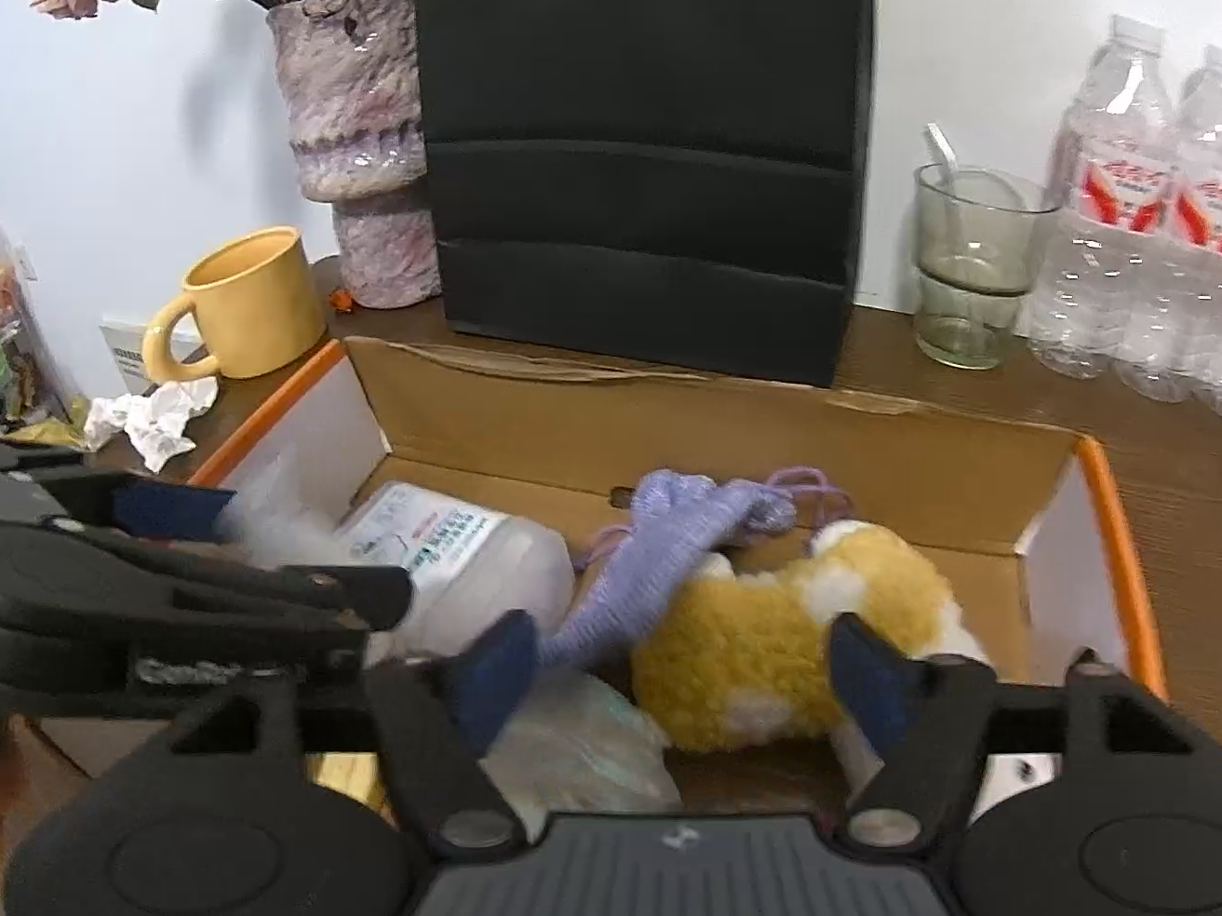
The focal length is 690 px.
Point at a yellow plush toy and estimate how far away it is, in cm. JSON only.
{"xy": [731, 669], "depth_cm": 19.4}
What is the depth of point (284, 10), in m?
0.318
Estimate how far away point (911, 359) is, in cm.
41.2
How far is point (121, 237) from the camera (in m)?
0.733
